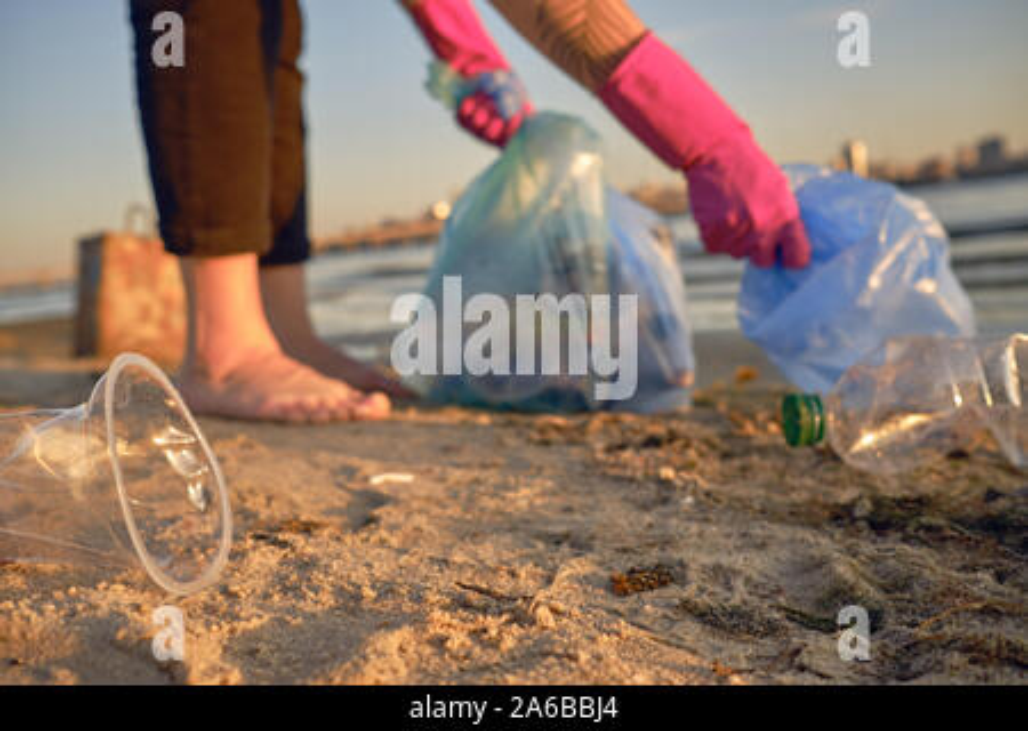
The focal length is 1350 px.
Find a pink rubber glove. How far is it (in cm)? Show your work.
Position in the image: (709, 156)
Opposite edges: (629, 53), (796, 266)
Span in the image = √((796 - 629)² + (266 - 53)²) = 271 px
Physical span ≈ 28.0 cm
Distance = focal length × physical span / span in the image = 1350 × 28.0 / 271 = 139.5 cm
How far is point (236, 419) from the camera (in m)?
1.541
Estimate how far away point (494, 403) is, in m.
1.626
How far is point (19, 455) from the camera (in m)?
1.101
